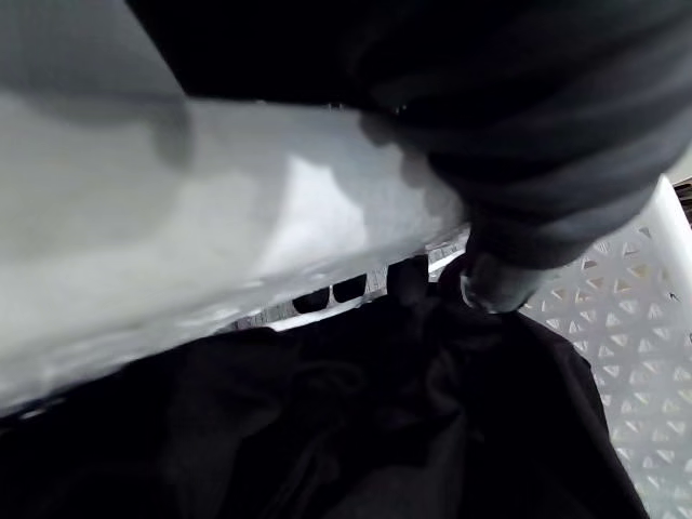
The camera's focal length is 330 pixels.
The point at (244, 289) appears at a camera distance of 74 mm.
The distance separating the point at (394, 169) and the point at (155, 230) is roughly 46 mm.
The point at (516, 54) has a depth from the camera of 34 mm.
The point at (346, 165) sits 61 mm from the camera.
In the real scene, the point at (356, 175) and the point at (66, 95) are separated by 47 mm, point to point.
